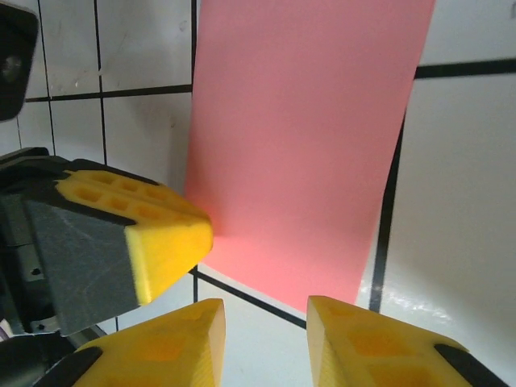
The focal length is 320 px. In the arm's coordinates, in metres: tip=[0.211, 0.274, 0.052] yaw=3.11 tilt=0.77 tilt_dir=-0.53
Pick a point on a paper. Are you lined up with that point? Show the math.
Paper: at (306, 145)
Where the gripper would land if lowered straight down: (332, 273)
Error right in the picture: about -0.011 m
Error up in the picture: about 0.051 m
Picture right, in the arm's axes = (cos(yaw), sin(yaw)) = (cos(3.11), sin(3.11)) = (-1.000, 0.032)
Picture up, in the arm's axes = (-sin(yaw), cos(yaw)) = (-0.032, -1.000)
Move = error right * picture right + error up * picture up = -0.011 * (-1.000, 0.032) + 0.051 * (-0.032, -1.000) = (0.009, -0.051) m
Goal = tip + move = (0.211, 0.274) + (0.009, -0.051) = (0.220, 0.223) m
Distance to move = sqrt(0.009^2 + (-0.051)^2) = 0.052 m
Lined up (within 0.02 m)? 0.052 >= 0.02, so no
